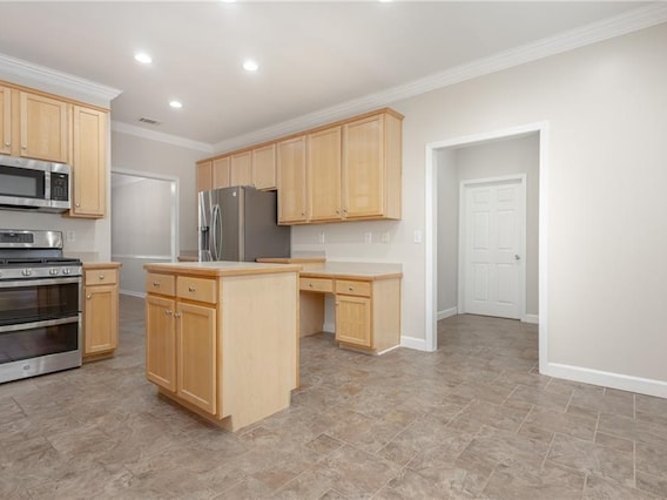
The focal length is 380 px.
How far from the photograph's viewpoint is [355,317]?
371 cm

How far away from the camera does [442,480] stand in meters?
1.70

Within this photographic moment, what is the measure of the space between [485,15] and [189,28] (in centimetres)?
221

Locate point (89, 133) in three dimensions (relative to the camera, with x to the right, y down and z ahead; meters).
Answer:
(-2.41, -1.15, 3.68)

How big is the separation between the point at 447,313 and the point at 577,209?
303 centimetres

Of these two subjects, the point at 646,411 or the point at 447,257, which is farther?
the point at 447,257

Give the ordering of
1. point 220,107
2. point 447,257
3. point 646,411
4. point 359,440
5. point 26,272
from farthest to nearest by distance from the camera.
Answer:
point 447,257 > point 220,107 > point 26,272 > point 646,411 > point 359,440

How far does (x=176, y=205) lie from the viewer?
18.9 ft

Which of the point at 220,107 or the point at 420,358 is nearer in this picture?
the point at 420,358

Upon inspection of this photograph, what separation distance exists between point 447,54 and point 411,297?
230cm

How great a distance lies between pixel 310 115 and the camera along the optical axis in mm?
4748

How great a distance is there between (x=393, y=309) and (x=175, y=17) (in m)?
3.15

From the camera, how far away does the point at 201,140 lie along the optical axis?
5.87 m

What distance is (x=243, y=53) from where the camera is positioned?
3237mm

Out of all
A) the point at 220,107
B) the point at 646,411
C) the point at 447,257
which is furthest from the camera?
the point at 447,257

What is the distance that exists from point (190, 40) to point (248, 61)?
529 mm

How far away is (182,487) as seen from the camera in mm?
1623

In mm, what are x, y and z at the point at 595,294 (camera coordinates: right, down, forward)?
(2029, 341, 2922)

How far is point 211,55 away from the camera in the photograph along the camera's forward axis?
10.7ft

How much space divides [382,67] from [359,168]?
0.97m

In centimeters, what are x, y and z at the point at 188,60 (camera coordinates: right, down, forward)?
(-130, -170, 335)

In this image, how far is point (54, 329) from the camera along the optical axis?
122 inches

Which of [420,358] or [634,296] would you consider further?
[420,358]
